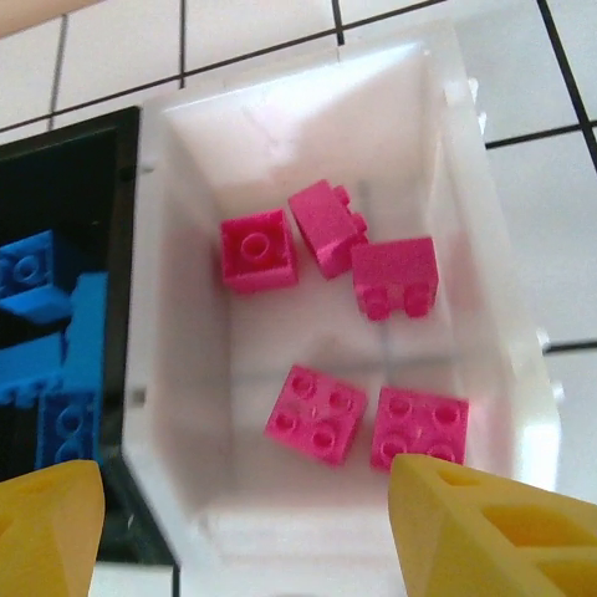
(1) With columns numbered from the right edge, is the column shift that would bring the blue lego located at (x=37, y=268) to the centre negative or positive?
Solution: negative
(2) Pushing the blue lego located at (x=37, y=268) rightward: does that bring it nearer the image centre?
Solution: yes
(3) If I put my fingers on the left side of the pink brick located at (x=416, y=422), from the camera's view, are they between the pink brick located at (x=416, y=422) and the pink lego located at (x=316, y=416)?
Solution: yes
(4) If a horizontal line sweeps up the photo from its bottom edge, which would it touch first, the pink lego located at (x=316, y=416) or the blue lego located at (x=37, y=268)?
Solution: the pink lego
(5) Rotate this picture by 180°. Which side is the pink brick located at (x=416, y=422) on relative to the pink lego located at (x=316, y=416), right or left?
Solution: left
